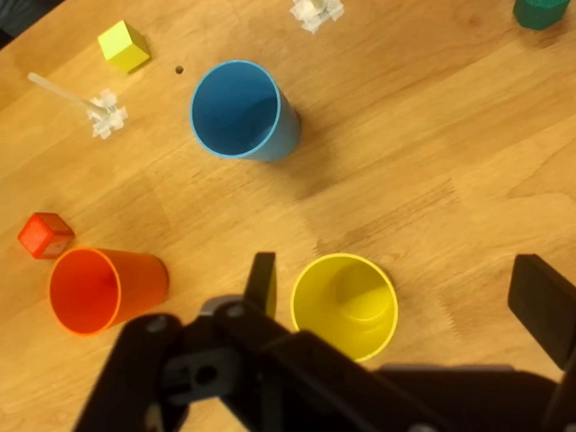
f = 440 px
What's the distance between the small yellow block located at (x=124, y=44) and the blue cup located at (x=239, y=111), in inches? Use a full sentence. A string stretched from the small yellow block located at (x=124, y=44) to the blue cup located at (x=239, y=111) would measure 5.7 in.
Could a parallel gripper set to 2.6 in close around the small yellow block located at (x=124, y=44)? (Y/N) Y
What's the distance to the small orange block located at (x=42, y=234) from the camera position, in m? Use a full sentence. The distance between the lens and the small orange block located at (x=42, y=234) is 0.462 m.
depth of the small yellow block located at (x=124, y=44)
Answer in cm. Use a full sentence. From the viewpoint of this photo, the small yellow block located at (x=124, y=44) is 43.9 cm away.
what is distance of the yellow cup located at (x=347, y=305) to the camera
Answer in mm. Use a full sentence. In camera coordinates, the yellow cup located at (x=347, y=305) has a depth of 396 mm.
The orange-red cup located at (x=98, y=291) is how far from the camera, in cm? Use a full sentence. The camera is separated from the orange-red cup located at (x=98, y=291) by 42.8 cm.
